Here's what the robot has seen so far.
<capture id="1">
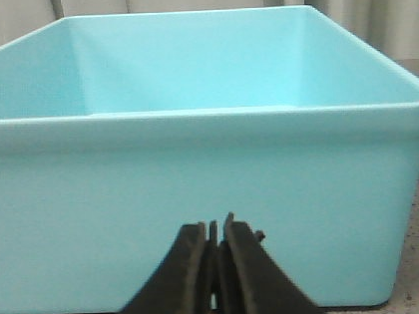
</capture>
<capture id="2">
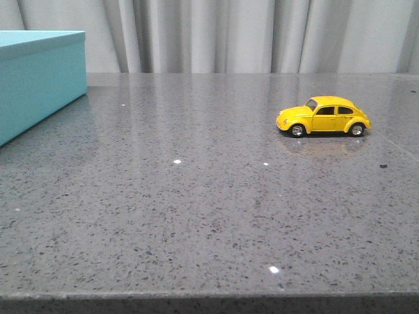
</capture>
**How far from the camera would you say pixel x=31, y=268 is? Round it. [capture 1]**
Along the camera's viewing axis, pixel x=31, y=268 is 0.22m out.

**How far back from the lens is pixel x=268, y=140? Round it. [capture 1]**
The camera is separated from pixel x=268, y=140 by 0.19m.

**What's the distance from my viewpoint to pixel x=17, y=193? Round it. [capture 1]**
The picture puts pixel x=17, y=193 at a depth of 0.20m.

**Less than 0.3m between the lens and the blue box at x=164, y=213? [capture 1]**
Yep.

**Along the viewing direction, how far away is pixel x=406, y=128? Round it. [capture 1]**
Pixel x=406, y=128 is at a depth of 0.18m.

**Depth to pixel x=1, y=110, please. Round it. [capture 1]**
The z-distance from the camera to pixel x=1, y=110 is 0.33m.

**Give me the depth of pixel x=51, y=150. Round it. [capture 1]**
The depth at pixel x=51, y=150 is 0.19m.

